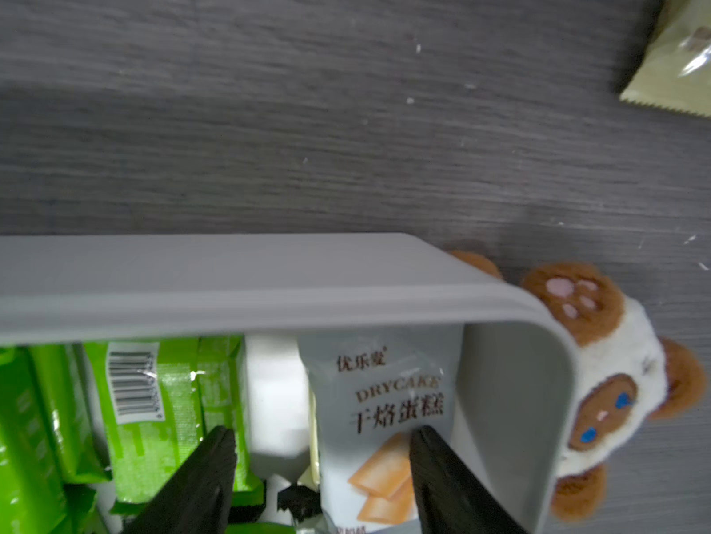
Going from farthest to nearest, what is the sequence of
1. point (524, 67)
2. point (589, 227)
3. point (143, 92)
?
point (589, 227) → point (524, 67) → point (143, 92)

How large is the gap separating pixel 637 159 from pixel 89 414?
0.220 metres

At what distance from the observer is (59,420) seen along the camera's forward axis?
0.277ft

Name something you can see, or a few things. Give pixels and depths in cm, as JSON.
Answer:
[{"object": "brown-and-white plush toy", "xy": [610, 369], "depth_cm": 10.4}, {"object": "white packet", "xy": [383, 407], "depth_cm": 8.8}]

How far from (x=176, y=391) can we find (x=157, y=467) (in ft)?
0.090

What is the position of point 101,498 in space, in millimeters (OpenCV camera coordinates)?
(-89, 75, 97)

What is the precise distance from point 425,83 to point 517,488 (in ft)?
0.381

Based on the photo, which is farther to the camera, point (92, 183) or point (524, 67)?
point (524, 67)

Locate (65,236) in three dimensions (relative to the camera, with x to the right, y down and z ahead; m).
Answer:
(-0.090, -0.009, 0.086)

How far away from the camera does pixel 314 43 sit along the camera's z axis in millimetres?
90

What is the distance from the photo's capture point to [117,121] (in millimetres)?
83

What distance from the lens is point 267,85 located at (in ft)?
0.295

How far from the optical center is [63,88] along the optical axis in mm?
78

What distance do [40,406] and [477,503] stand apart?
0.119m

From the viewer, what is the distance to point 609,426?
4.29 inches

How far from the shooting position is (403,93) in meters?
0.099

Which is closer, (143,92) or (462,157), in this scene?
(143,92)

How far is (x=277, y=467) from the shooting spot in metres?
0.124
